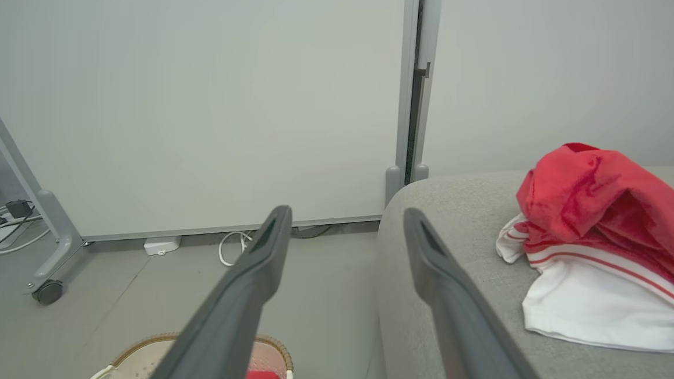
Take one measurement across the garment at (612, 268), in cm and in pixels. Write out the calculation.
Actual size: about 15.2 cm
Opposite edges: (595, 344), (636, 164)
Size in pixels = sqrt((636 - 595)^2 + (344 - 164)^2) = 185 px
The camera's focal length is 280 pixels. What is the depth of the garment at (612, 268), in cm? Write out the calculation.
Distance from the camera = focal length * actual size / size in pixels = 280 * 15.2 / 185 = 23.0 cm
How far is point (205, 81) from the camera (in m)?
0.63
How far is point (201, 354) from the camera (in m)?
0.06
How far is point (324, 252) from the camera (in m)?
0.85
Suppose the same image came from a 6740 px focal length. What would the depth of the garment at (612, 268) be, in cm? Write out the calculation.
Distance from the camera = focal length * actual size / size in pixels = 6740 * 15.2 / 185 = 553.8 cm
